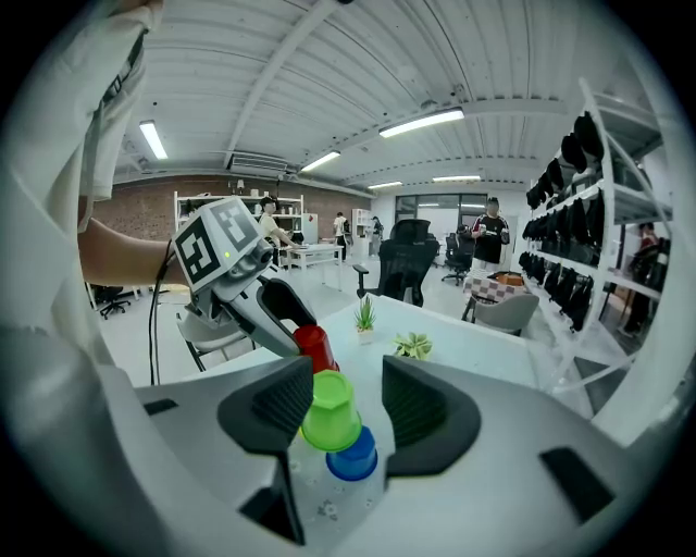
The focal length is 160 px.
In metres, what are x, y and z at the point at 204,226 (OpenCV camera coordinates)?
(-0.124, -0.043, 0.112)

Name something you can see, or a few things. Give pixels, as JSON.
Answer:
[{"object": "blue cup", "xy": [356, 460]}]

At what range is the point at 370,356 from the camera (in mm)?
385

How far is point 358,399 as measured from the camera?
269mm

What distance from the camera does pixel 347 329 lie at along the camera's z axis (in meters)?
0.499

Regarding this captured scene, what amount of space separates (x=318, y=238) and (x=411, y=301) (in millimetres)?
4137

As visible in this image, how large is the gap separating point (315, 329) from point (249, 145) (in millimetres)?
3944

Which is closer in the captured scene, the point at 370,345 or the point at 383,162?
the point at 370,345

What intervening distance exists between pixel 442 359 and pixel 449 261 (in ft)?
12.652

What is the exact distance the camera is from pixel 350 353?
0.397m

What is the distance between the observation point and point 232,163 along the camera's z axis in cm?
265.0

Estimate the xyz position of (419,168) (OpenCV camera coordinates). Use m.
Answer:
(1.818, -2.770, 3.543)

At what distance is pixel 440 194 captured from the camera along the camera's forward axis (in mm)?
4561

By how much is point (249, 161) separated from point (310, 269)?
9.622 ft

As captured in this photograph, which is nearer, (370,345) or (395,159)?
(370,345)

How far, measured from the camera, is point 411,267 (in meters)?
1.174

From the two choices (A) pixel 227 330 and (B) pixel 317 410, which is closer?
(B) pixel 317 410

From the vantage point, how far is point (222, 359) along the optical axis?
1138 millimetres
